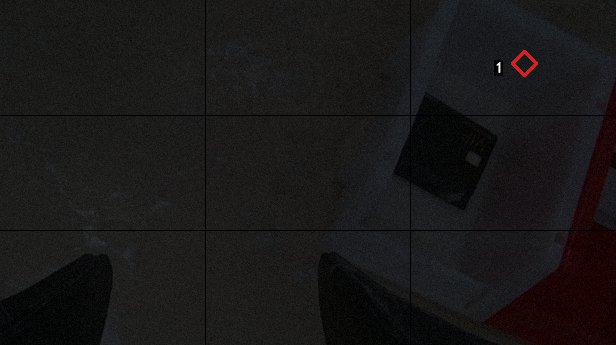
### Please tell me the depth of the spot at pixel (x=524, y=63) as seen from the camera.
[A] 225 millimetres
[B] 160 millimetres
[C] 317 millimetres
[C] 317 millimetres

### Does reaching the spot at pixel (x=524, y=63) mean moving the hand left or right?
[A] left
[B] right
[B] right

